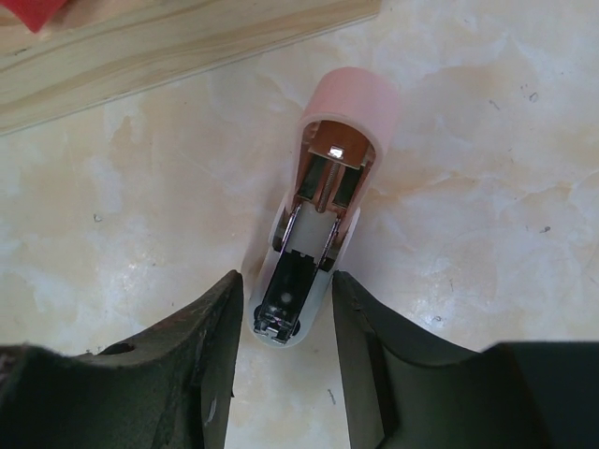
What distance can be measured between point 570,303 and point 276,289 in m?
0.116

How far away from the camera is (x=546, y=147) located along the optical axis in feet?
0.459

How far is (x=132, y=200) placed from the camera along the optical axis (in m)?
0.159

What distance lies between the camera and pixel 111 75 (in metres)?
0.133

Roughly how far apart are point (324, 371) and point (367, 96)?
11.8 cm

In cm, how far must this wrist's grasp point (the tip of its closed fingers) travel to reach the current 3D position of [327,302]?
2.0

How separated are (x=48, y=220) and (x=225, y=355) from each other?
0.115 m

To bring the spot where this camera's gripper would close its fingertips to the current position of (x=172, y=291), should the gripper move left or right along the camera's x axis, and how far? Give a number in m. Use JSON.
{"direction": "left", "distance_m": 0.052}

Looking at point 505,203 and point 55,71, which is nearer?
point 55,71

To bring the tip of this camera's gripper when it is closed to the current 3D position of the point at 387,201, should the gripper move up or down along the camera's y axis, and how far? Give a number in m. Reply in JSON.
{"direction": "up", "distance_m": 0.031}

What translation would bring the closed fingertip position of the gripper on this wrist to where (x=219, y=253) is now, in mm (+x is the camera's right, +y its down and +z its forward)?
(-30, -9, 8)

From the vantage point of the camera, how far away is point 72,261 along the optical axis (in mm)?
164

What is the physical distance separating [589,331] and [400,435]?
123 millimetres

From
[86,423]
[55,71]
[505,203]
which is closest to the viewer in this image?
[86,423]

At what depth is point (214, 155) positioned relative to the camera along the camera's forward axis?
15.3 cm

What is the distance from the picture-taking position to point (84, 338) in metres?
0.167

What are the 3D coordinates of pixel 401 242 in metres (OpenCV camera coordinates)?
(0.042, 0.006, 0.149)

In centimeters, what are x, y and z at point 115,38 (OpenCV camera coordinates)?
(-5.6, -5.8, 11.1)

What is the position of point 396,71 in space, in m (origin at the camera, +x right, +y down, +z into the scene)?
(0.038, -0.061, 0.143)

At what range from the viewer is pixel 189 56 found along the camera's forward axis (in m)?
0.135

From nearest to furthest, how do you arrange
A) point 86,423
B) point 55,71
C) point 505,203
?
point 86,423 → point 55,71 → point 505,203

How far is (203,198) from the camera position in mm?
155

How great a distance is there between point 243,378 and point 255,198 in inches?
3.10

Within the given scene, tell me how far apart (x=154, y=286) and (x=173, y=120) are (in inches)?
2.85

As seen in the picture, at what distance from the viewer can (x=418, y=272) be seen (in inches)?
5.86

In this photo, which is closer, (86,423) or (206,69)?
(86,423)
